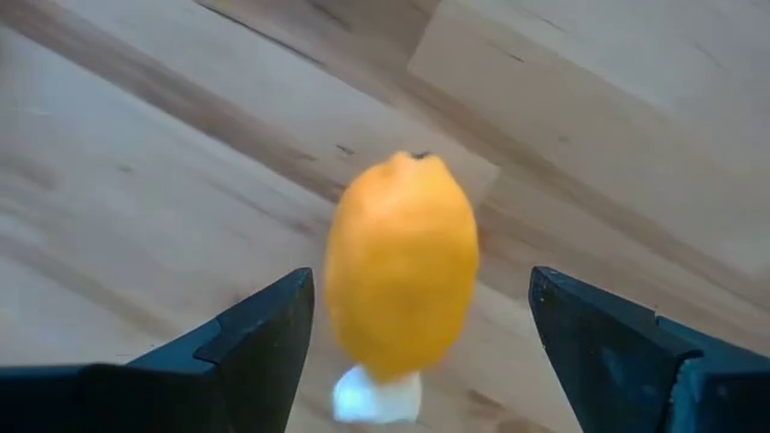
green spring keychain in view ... No
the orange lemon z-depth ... 11cm
